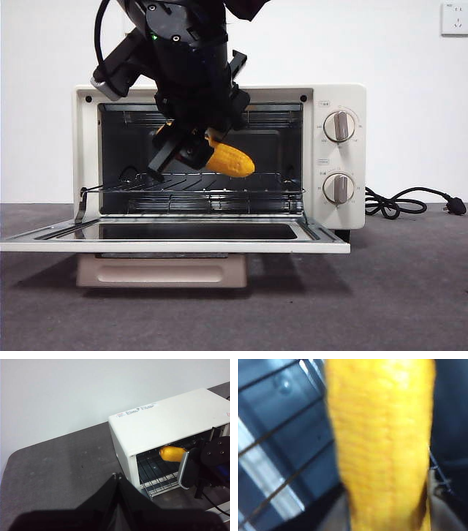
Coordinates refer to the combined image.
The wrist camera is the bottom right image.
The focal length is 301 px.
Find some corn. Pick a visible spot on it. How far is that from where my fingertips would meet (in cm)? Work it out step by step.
Where the fingertips would meet: pixel (390, 488), depth ≈ 13.4 cm
Corn: pixel (382, 432), depth ≈ 9.8 cm
Ahead = object depth - fingertip depth = 9.8 - 13.4 = -3.6 cm
Right of the fingertips ≈ -0.3 cm
Down from the fingertips ≈ -2.5 cm
Distance = sqrt(ahead^2 + right^2 + down^2) = sqrt((-3.6)^2 + (-0.3)^2 + (-2.5)^2) = 4.4 cm
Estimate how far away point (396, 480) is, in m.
0.105
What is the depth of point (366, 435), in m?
0.100
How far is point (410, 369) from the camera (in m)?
0.093
